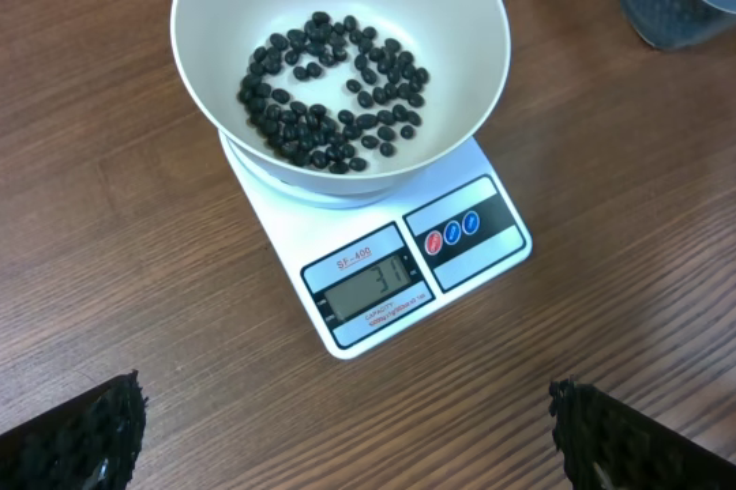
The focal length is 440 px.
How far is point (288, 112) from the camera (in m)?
0.265
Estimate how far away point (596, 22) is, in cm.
36.3
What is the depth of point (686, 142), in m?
0.343
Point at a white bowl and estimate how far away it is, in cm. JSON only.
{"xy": [454, 33], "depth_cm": 26.4}
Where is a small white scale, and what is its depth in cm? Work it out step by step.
Pixel: (387, 252)
Edge pixels: (277, 251), (477, 145)
Apparent size = sqrt((477 - 277)**2 + (251 - 145)**2) = 226 px
Actual size ~ 14.9 cm
Distance from the camera = focal length * actual size / apparent size = 440 * 14.9 / 226 = 29.0 cm
